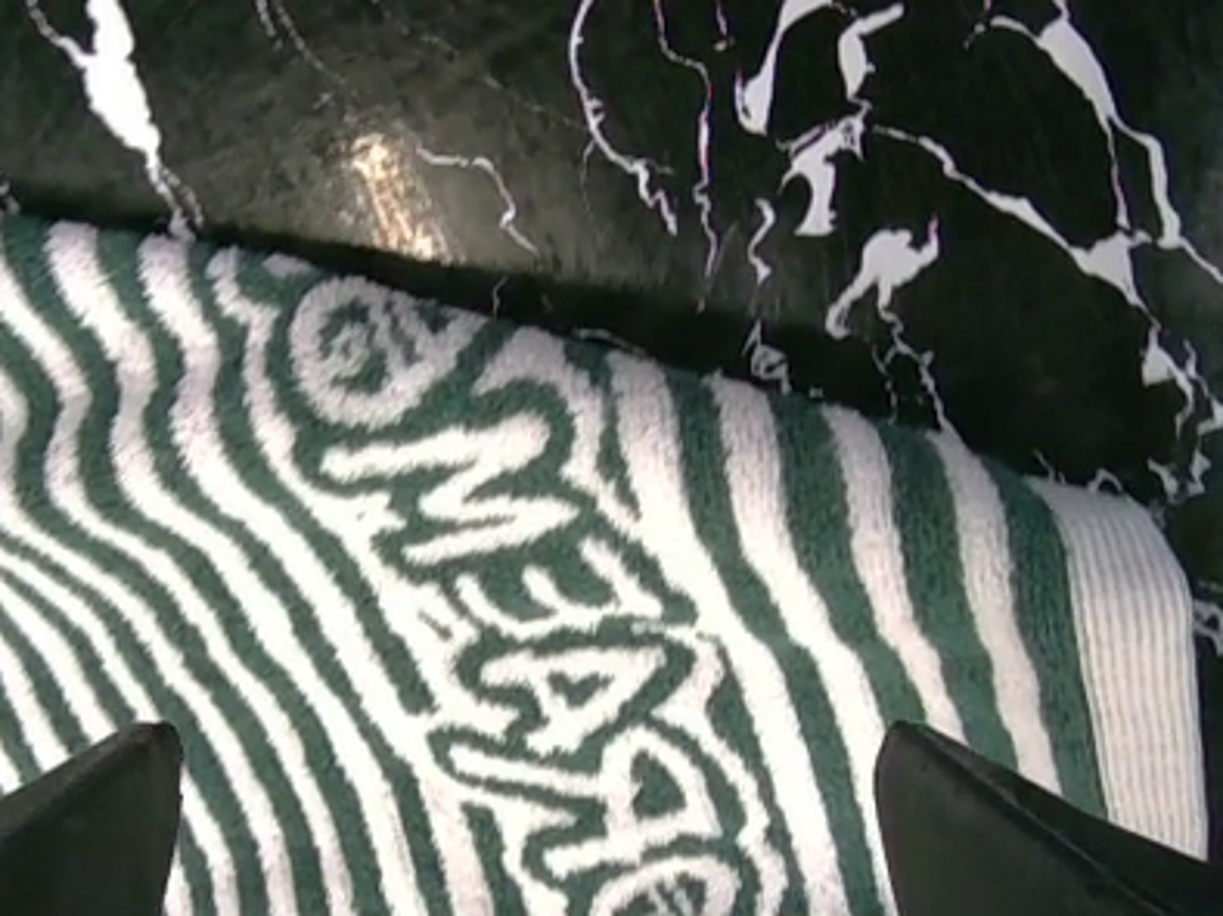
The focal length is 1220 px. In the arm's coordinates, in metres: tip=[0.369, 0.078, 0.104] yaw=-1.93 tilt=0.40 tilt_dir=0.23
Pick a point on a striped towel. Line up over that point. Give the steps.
Striped towel: at (532, 638)
Where the gripper would land: (622, 503)
Error right in the picture ≈ -0.020 m
Error up in the picture ≈ -0.043 m
Picture right, in the arm's axes = (cos(yaw), sin(yaw)) = (cos(-1.93), sin(-1.93)) = (-0.352, -0.936)
Picture up, in the arm's axes = (-sin(yaw), cos(yaw)) = (0.936, -0.352)
Move = error right × picture right + error up × picture up = -0.020 × (-0.352, -0.936) + (-0.043) × (0.936, -0.352) = (-0.033, 0.034) m
Target = tip + move = (0.369, 0.078) + (-0.033, 0.034) = (0.336, 0.112) m
Length of the move = √((-0.033)² + 0.034²) = 0.047 m
Lined up already (within 0.02 m)? 0.047 ≥ 0.02, so no
